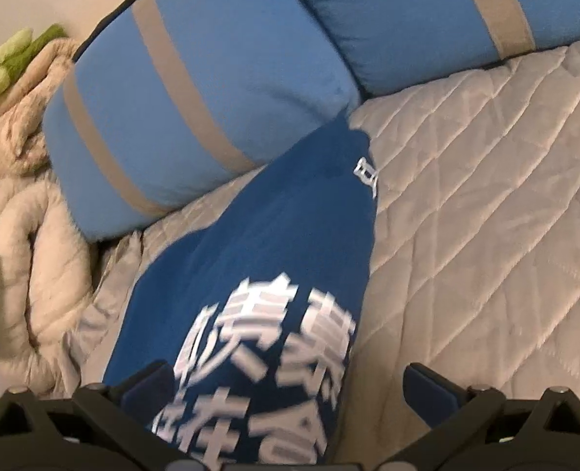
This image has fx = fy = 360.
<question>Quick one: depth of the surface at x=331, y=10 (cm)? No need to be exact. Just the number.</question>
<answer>36</answer>
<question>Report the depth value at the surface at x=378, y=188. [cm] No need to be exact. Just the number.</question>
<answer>31</answer>
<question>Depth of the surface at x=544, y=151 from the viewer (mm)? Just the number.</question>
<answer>219</answer>
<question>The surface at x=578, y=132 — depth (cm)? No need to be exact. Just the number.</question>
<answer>21</answer>
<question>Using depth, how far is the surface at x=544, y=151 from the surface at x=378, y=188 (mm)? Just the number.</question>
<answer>146</answer>
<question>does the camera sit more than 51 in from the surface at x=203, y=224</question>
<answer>No</answer>
